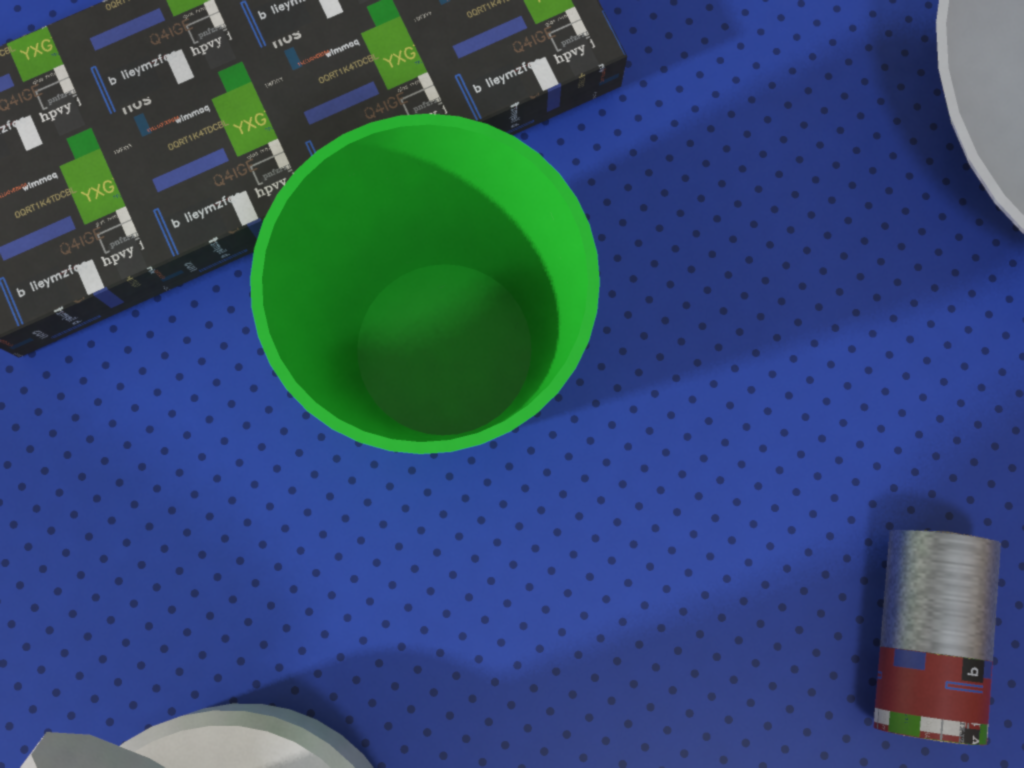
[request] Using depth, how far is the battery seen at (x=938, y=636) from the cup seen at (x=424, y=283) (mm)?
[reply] 195 mm
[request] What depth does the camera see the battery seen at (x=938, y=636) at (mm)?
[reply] 388 mm
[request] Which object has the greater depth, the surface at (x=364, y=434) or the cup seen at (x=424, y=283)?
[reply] the cup seen at (x=424, y=283)
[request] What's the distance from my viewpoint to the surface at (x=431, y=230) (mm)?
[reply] 409 mm
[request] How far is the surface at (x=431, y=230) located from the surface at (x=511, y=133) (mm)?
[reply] 56 mm
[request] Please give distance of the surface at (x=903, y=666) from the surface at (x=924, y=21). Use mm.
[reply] 220 mm
